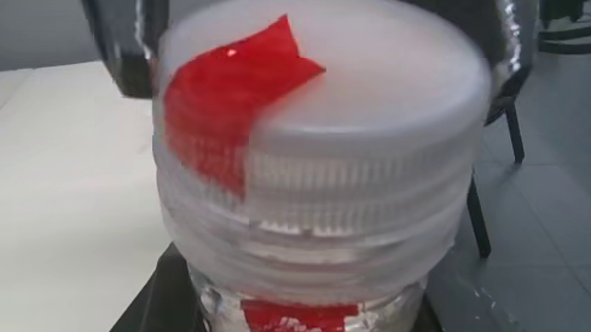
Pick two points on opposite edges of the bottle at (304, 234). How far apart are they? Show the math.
Actual size ≈ 3.3 cm
Edge pixels: (161, 202), (433, 264)
Size in the image = √((433 - 161)² + (264 - 202)²) = 279 px
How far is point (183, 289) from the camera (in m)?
0.065
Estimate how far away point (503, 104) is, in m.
0.062
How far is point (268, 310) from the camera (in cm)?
6.0
